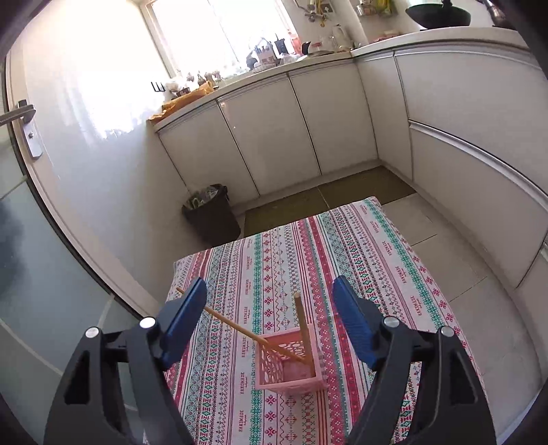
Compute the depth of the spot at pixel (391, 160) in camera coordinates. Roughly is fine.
approximately 1.02 m

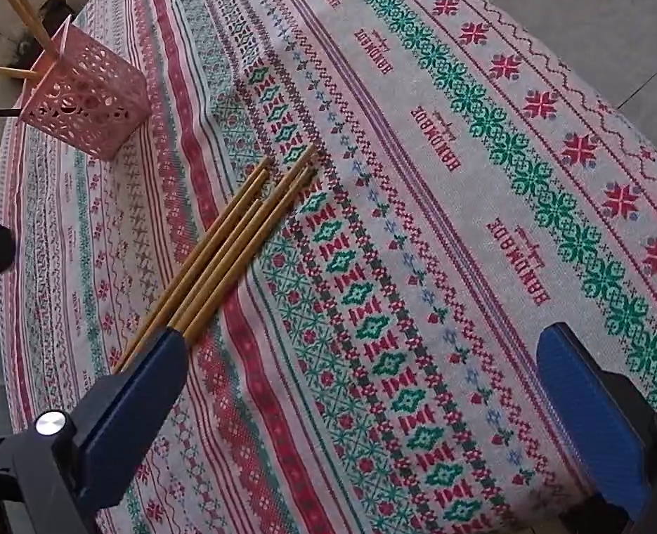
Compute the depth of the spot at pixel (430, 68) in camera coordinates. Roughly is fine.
approximately 0.20 m

